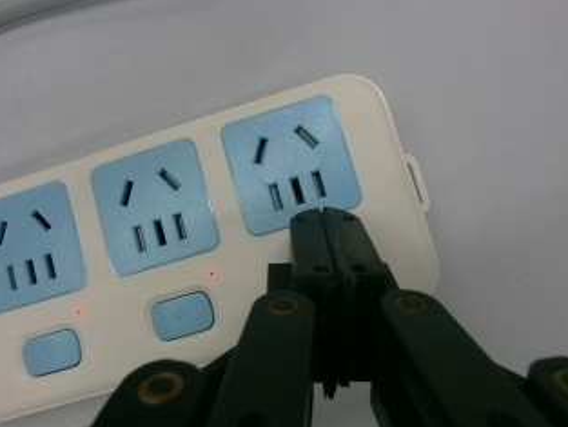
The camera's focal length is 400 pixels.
[request] Tell me the distance from the camera to the power strip at <178, 242>. [mm]
[reply] The depth is 115 millimetres.
[request] Tell me the distance from the camera to point <60, 282>. [mm]
[reply] The depth is 118 millimetres.
[request] Tell me the distance from the camera to the blue socket at <291, 164>. [mm]
[reply] The depth is 113 millimetres.
[request] Tell me the distance from the camera to point <9, 211>. [mm]
[reply] The depth is 122 millimetres.
